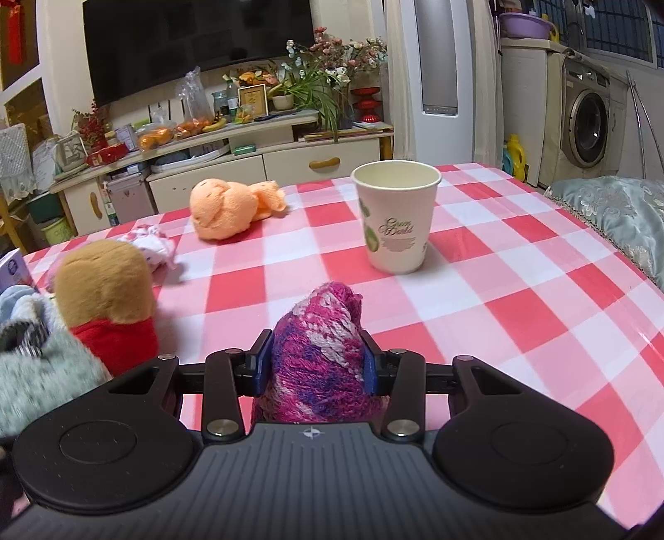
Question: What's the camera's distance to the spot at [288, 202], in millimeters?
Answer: 397 millimeters

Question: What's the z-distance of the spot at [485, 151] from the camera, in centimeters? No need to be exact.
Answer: 113 centimeters

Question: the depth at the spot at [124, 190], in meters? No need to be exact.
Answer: 1.23 meters

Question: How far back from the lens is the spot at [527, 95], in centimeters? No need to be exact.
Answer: 118 centimeters

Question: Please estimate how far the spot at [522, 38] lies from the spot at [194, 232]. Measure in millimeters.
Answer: 1839 millimeters

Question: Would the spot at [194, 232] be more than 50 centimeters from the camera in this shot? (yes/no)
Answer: No

